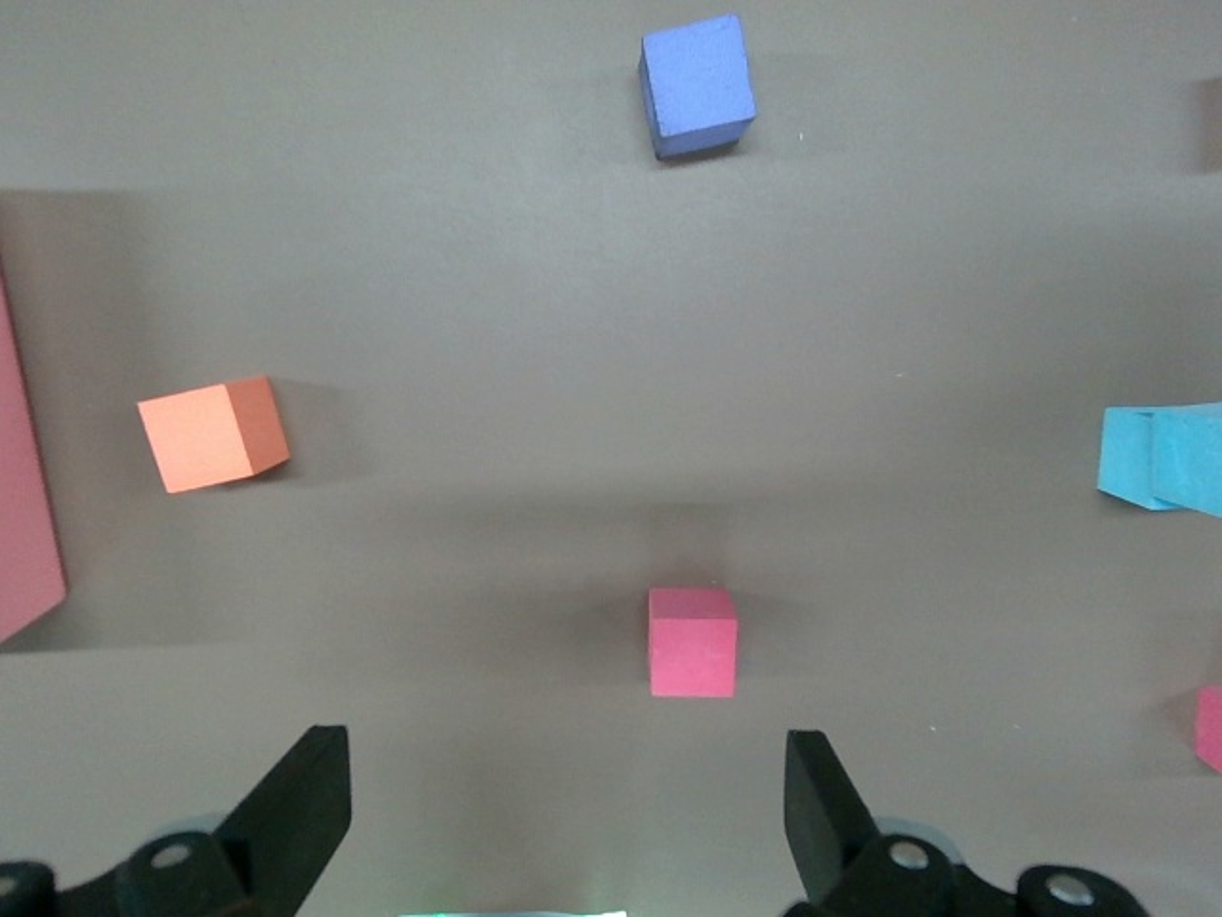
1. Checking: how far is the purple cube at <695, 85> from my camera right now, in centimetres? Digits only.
43.8
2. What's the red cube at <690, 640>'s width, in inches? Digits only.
2.4
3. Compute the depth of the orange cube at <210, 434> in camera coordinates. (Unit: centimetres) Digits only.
47.8
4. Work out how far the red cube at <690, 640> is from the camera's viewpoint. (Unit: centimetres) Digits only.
50.8
